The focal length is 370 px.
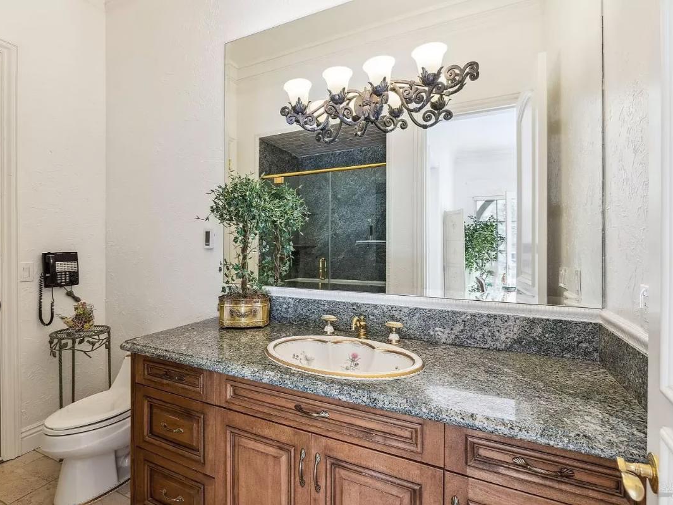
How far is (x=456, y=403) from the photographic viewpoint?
93 cm

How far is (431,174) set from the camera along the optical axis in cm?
152

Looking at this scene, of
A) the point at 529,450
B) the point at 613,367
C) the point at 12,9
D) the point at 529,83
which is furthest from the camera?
the point at 12,9

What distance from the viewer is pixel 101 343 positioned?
2370 millimetres

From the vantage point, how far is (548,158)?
1335 millimetres

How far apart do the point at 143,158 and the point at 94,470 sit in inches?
68.4

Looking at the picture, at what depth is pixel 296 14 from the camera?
5.95 ft

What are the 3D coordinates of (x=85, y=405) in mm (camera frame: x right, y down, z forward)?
(-1262, 769, 1809)

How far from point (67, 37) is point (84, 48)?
0.11 m

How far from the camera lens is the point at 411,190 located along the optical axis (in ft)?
5.12

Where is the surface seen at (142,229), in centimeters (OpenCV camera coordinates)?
(-123, -15, 230)

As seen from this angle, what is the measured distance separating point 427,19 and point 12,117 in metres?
2.24

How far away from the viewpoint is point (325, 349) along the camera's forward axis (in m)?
1.48

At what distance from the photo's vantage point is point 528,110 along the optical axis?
4.46 feet

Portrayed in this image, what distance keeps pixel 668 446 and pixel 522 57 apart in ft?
4.27

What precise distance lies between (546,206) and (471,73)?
0.57 metres

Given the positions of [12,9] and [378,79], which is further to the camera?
[12,9]

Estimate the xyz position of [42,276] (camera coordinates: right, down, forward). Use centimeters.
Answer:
(-177, 14, 215)

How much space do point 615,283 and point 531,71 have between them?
0.79m

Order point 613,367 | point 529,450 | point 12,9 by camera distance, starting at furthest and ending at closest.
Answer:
point 12,9
point 613,367
point 529,450

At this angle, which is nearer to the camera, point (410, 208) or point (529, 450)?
point (529, 450)

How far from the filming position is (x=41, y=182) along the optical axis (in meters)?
2.14

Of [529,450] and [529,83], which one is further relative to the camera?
[529,83]
